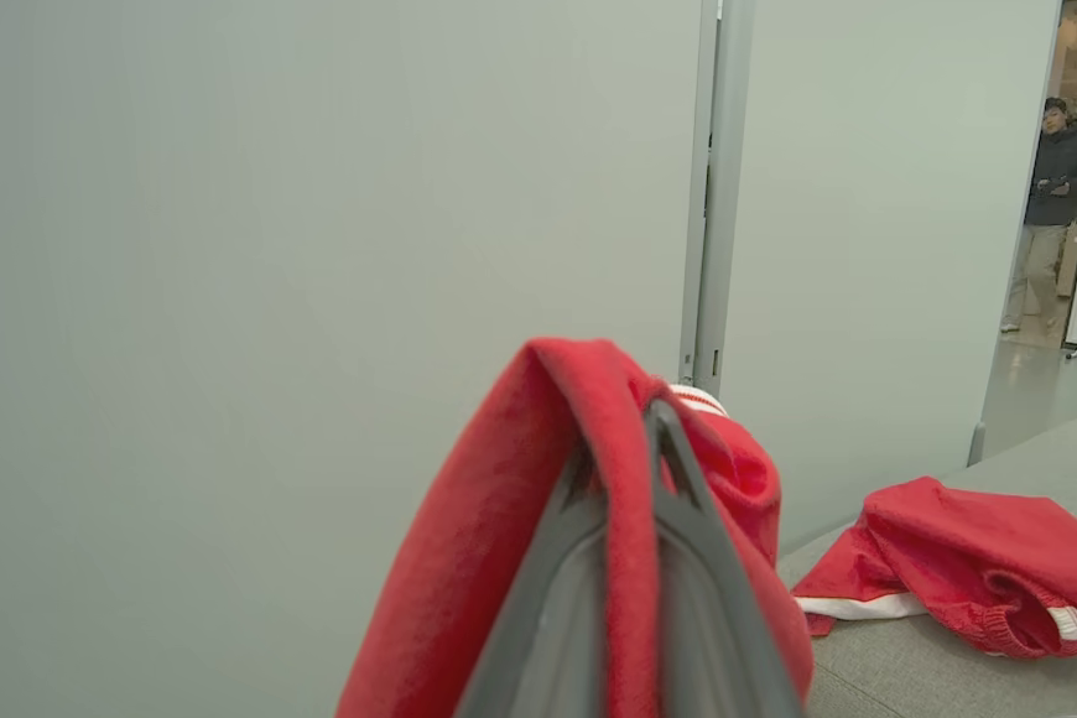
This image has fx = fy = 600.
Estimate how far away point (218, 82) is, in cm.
40.8
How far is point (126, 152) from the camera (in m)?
0.387
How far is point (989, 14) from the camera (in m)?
1.046
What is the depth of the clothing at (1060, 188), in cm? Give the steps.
Actual size ≈ 56.4 cm
Endpoints: (1054, 224), (1071, 126)
Size in pixels = sqrt((1071 - 1054)^2 + (224 - 126)^2) = 99 px
Depth = focal length * actual size / size in pixels = 600 * 56.4 / 99 = 341.8 cm
